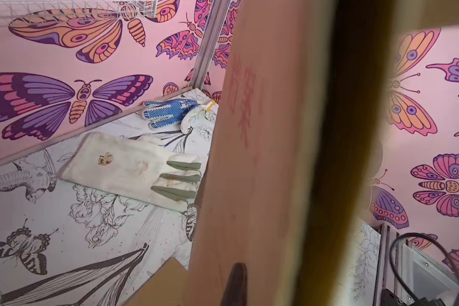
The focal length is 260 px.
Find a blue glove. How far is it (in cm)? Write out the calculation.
Pixel: (166, 113)
Endpoints: (143, 116), (188, 111)
Apparent size = √((188 - 143)² + (116 - 111)²) = 45 px
Actual size ≈ 12.4 cm
Distance from the camera = focal length × actual size / apparent size = 260 × 12.4 / 45 = 71.6 cm
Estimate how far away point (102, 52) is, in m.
0.543
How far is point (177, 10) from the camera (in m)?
0.661
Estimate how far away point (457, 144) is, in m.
0.618
